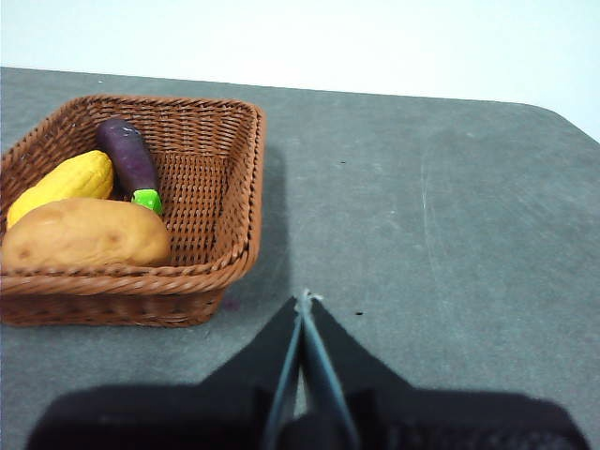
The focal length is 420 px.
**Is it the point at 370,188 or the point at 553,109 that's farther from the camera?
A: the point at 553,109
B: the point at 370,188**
A

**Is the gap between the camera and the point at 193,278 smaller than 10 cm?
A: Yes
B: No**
B

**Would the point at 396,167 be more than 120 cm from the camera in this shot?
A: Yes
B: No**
B

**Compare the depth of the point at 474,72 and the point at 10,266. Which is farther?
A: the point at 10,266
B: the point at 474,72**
B

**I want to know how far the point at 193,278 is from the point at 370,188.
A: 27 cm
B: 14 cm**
A

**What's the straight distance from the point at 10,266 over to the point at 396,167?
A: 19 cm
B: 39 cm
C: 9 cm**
B

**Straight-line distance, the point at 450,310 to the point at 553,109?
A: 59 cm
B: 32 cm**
A

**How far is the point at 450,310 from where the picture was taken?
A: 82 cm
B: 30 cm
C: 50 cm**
B

